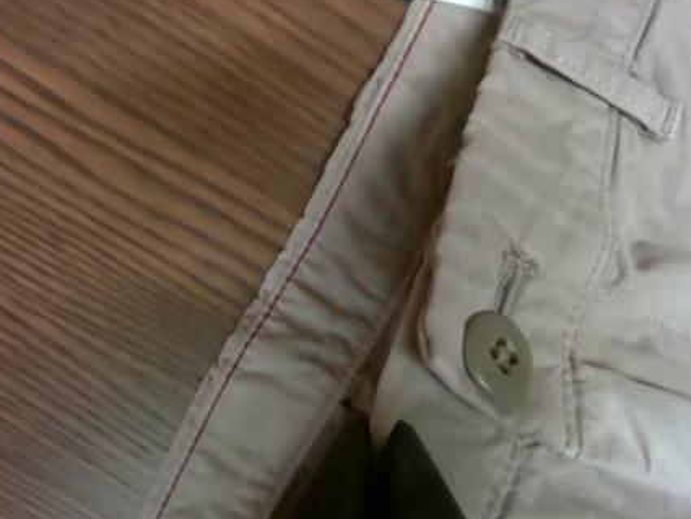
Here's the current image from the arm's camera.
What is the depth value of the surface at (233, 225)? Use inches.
About 6.7in
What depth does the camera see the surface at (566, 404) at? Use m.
About 0.169m
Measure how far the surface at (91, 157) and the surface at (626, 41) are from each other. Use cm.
About 17.3cm
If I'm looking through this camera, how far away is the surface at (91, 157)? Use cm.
About 16.7cm
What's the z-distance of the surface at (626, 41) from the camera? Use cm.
About 16.4cm
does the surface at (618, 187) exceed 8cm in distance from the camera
Yes
